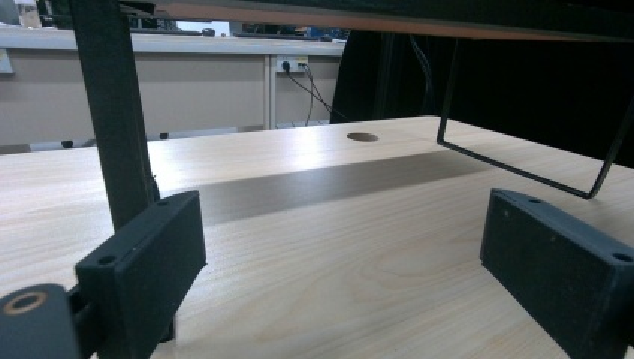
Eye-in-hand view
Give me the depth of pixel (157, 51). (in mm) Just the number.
1129

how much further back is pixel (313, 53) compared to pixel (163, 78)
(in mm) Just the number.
227

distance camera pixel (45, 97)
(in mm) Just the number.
1080

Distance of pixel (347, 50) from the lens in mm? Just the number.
1326

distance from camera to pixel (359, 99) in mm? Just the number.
1322

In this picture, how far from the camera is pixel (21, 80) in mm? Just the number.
1043

